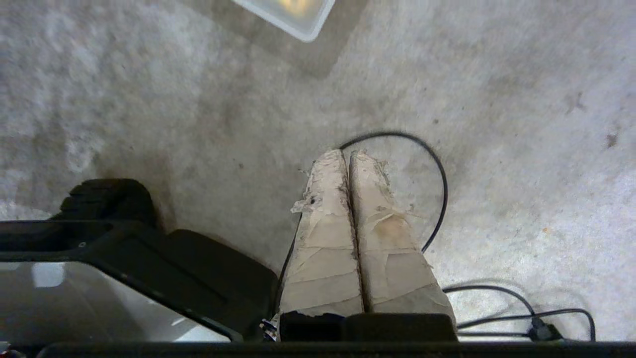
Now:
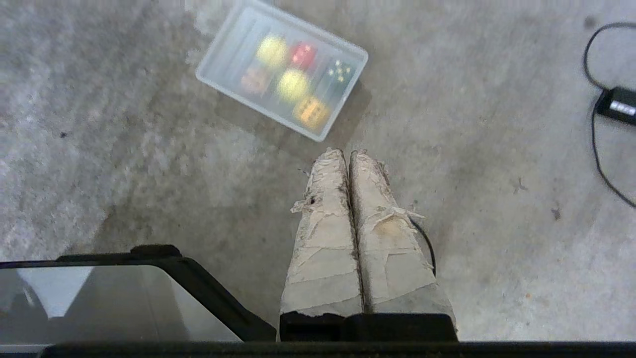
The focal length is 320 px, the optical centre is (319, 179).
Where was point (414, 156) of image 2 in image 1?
[443, 57]
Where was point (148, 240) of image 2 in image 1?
[96, 165]
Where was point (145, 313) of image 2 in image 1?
[85, 312]
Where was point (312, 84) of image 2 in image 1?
out of view
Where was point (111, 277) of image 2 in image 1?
[22, 276]
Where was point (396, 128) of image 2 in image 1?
[423, 12]
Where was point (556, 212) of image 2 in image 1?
[612, 138]
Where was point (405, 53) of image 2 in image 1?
out of view
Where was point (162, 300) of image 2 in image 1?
[103, 299]
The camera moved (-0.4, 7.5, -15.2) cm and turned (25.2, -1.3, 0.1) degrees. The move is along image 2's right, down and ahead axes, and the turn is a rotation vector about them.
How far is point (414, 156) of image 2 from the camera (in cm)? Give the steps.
Same point in image 1: (443, 57)
Lens distortion: small
Corrected for the turn = (443, 57) rotated by (-25.2, 1.3, -0.1) degrees = (443, 203)
Parallax in y = 203 − 156 = 47 px
Pixels from centre = 203 − 179 = 24 px
Depth = (focal length × move down − pixels from centre × move ahead) / parallax = (320 × 7.5 − 24 × (-15.2)) / 47 = (2400 − (-364.8)) / 47 = 2764.8 / 47 = 58.8 cm
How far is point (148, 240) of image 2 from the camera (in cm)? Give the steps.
Same point in image 1: (96, 165)
Lens distortion: small
Corrected for the turn = (96, 165) rotated by (-25.2, 1.3, -0.1) degrees = (89, 312)
Parallax in y = 312 − 240 = 72 px
Pixels from centre = 312 − 179 = 133 px
Depth = (focal length × move down − pixels from centre × move ahead) / parallax = (320 × 7.5 − 133 × (-15.2)) / 72 = (2400 − (-2021.6)) / 72 = 4421.6 / 72 = 61.4 cm
